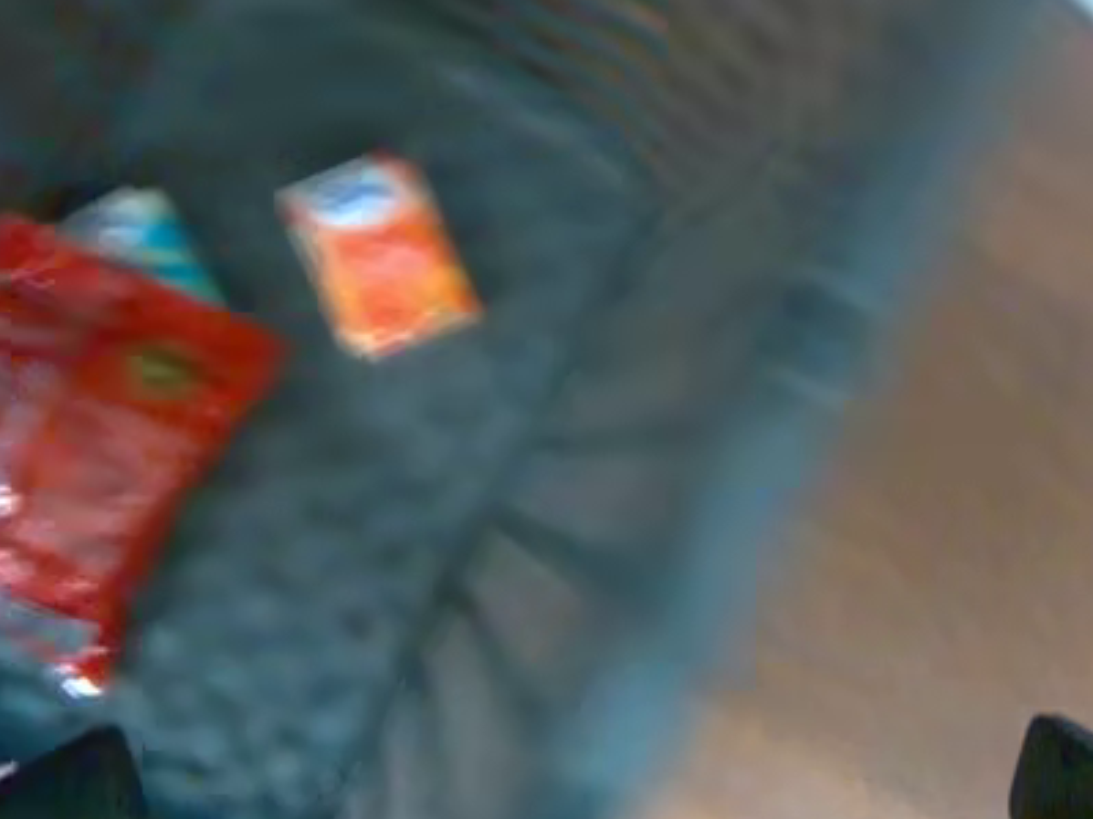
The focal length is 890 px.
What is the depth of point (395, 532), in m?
0.40
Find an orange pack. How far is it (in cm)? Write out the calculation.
Location: (357, 212)
Opposite edges: (339, 167), (416, 340)
Span in pixels = √((416 - 339)² + (340 - 167)²) = 189 px
True span ≈ 8.1 cm
Distance = focal length × true span / span in pixels = 890 × 8.1 / 189 = 38.1 cm
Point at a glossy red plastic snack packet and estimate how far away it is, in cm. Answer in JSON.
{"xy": [116, 373], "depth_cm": 34.6}
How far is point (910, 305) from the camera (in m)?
0.46
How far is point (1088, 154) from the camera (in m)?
0.48
